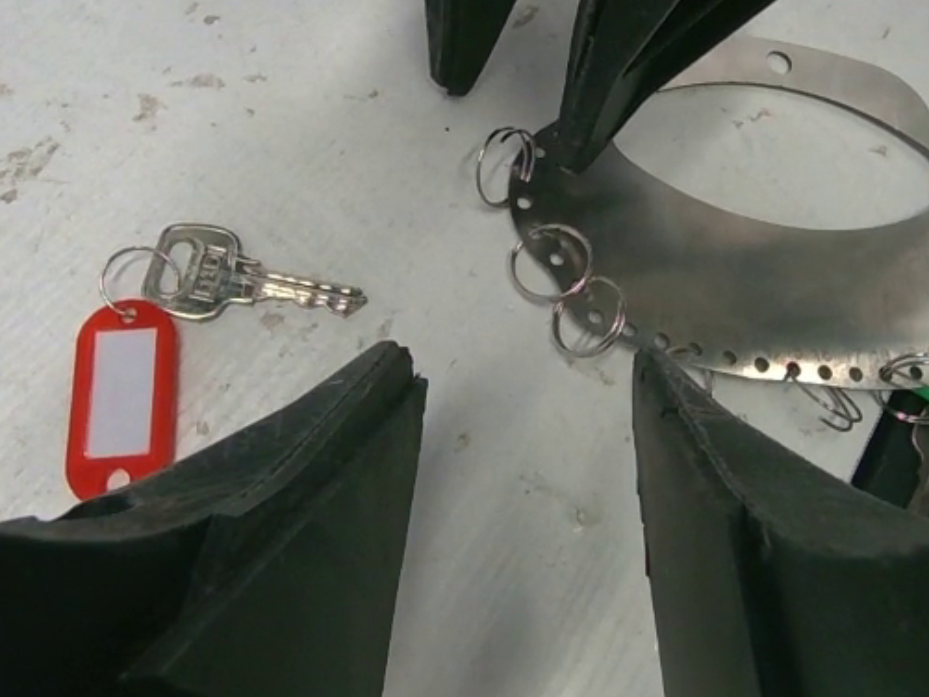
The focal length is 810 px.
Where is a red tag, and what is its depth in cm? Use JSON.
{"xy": [123, 367], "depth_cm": 18.8}
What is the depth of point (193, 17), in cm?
22.6
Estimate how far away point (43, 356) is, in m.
0.19
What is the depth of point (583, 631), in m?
0.19
